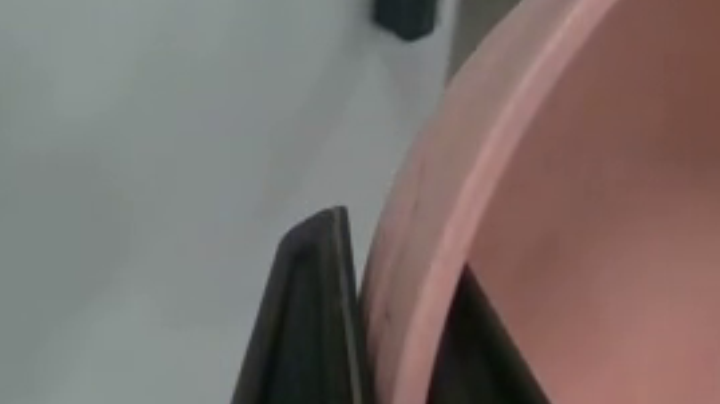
Which one's nearer, pixel column 124, row 357 or pixel column 38, row 226?

Looks like pixel column 38, row 226.

Identify the one closer to the camera: pixel column 127, row 226 or pixel column 603, row 89.

Pixel column 603, row 89 is nearer.

Find the distance between pixel column 579, row 341 and the camera. Answer in mm.

Estimated at 147 millimetres.

